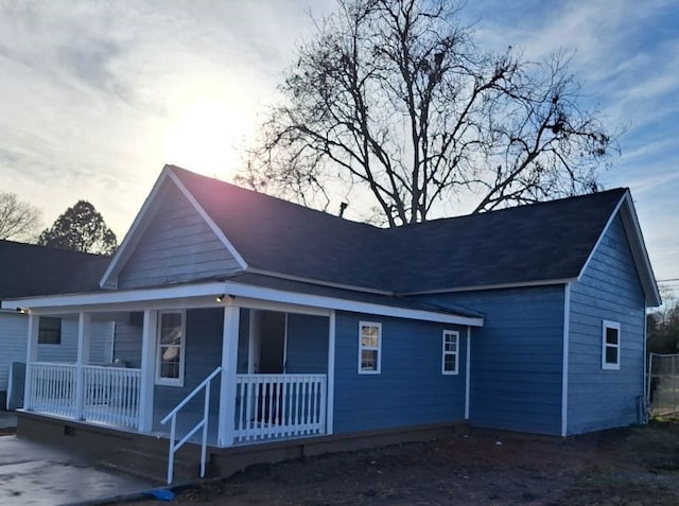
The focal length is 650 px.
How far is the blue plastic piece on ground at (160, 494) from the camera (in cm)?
827.0
